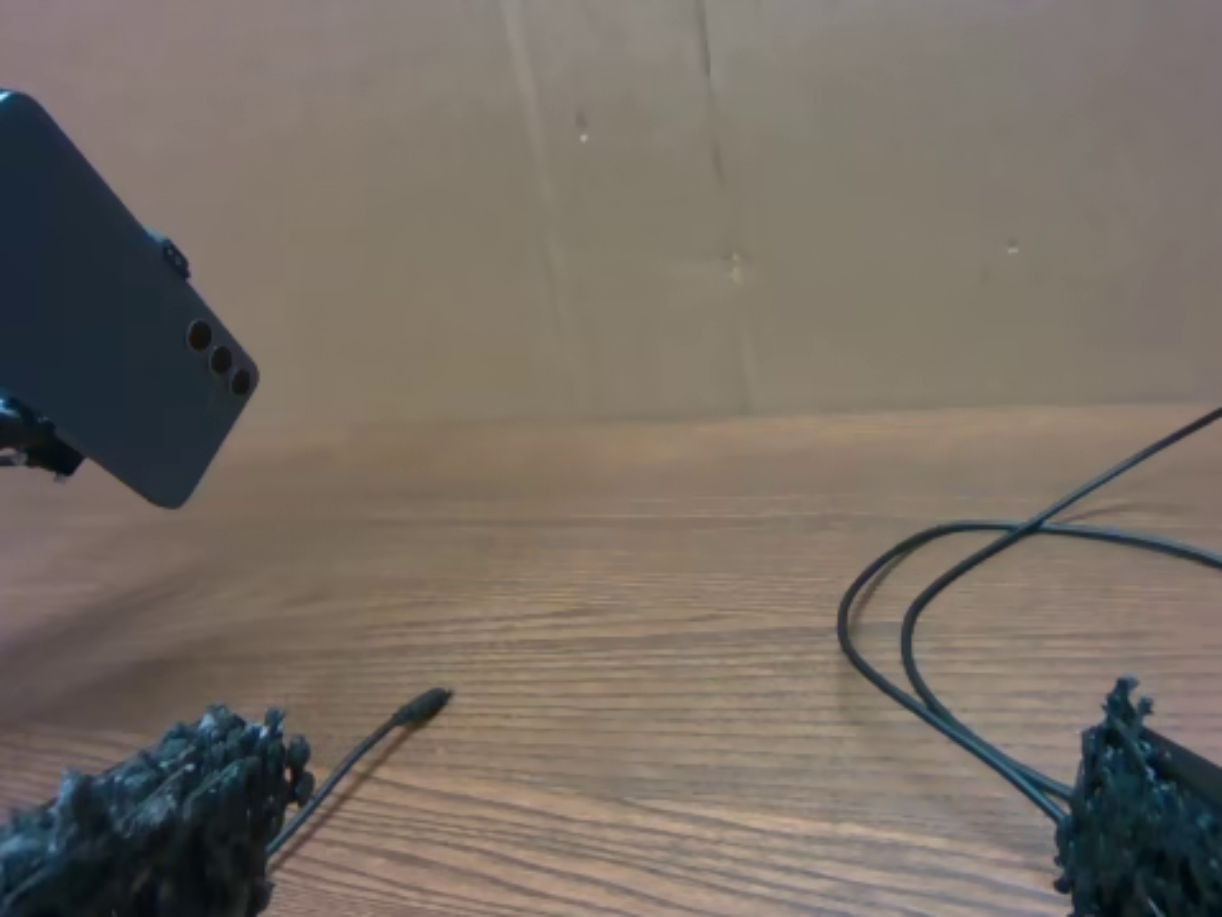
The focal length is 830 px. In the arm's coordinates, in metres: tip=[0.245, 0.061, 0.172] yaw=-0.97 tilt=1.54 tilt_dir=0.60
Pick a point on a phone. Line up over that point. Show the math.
Phone: at (39, 296)
Going straight down, the gripper lands: below the image
Error right in the image ~ -0.211 m
Error up in the image ~ 0.196 m
Image right, in the arm's axes = (cos(yaw), sin(yaw)) = (cos(-0.97), sin(-0.97)) = (0.565, -0.825)
Image up, in the arm's axes = (-sin(yaw), cos(yaw)) = (0.825, 0.565)
Move = error right * image right + error up * image up = -0.211 * (0.565, -0.825) + 0.196 * (0.825, 0.565) = (0.042, 0.285) m
New position = tip + move = (0.245, 0.061) + (0.042, 0.285) = (0.287, 0.346) m
Distance to move = sqrt(0.042**2 + 0.285**2) = 0.288 m
Lined up to begin with (within 0.02 m)? 0.288 >= 0.02, so no
